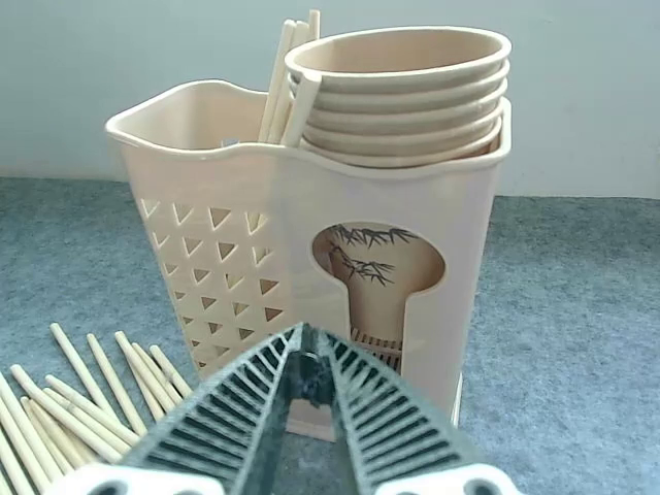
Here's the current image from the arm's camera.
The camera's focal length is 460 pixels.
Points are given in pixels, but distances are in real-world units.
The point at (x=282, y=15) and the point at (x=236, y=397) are 383 mm apart.
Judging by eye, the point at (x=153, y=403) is 258 mm from the camera.
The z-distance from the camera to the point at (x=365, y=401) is 99 mm.
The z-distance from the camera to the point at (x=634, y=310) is 312 mm.
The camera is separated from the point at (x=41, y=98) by 482 mm.
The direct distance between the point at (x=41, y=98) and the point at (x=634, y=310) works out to 570 mm.
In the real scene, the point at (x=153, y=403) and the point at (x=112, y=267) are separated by 160 mm, point to point.
